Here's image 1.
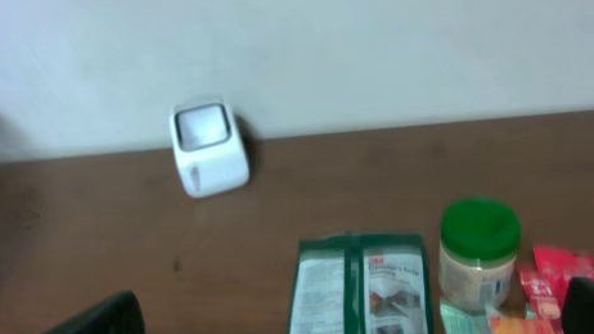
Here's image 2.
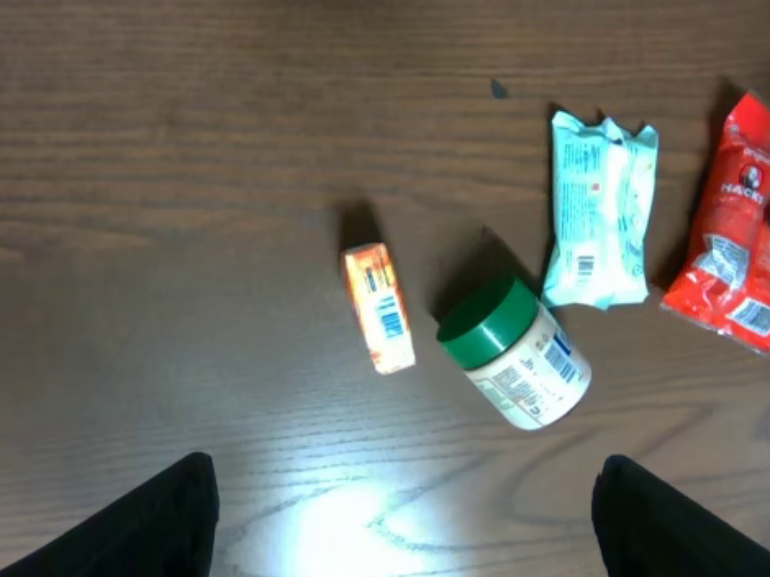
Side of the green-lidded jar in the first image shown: right.
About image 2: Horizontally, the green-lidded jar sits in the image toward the right.
